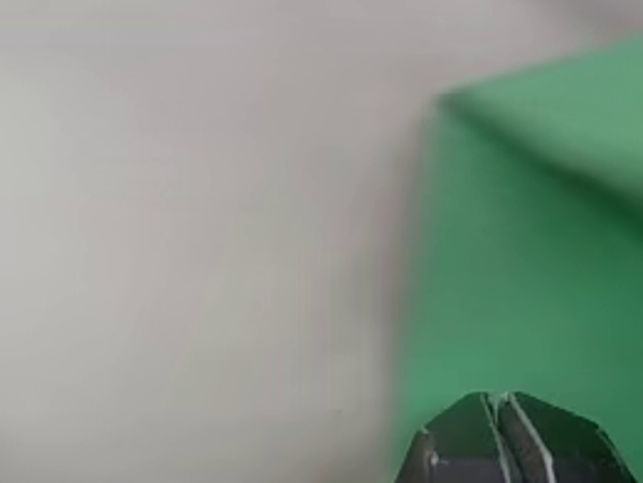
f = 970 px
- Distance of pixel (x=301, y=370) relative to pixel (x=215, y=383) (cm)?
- 1.1 cm
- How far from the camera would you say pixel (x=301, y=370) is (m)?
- 0.123 m
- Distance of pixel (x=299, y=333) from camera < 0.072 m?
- no
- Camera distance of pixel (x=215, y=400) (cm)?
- 11.9 cm
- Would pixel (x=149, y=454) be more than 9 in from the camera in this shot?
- no
